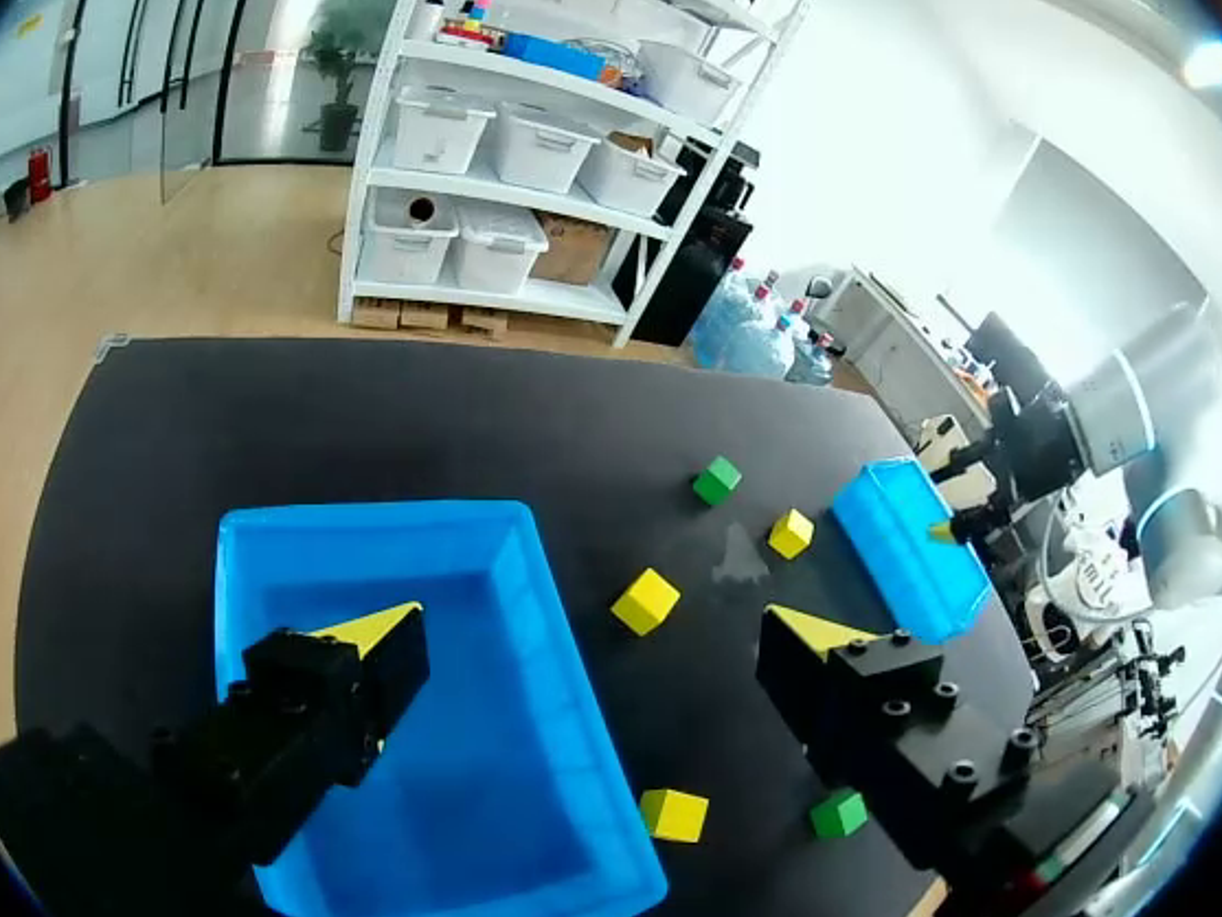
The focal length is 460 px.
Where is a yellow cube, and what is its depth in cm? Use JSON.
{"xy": [650, 597], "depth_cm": 29.4}
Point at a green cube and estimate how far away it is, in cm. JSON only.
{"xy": [718, 479], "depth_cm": 40.4}
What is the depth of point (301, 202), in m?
1.79
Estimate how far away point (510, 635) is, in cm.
26.1
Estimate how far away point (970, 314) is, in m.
2.52
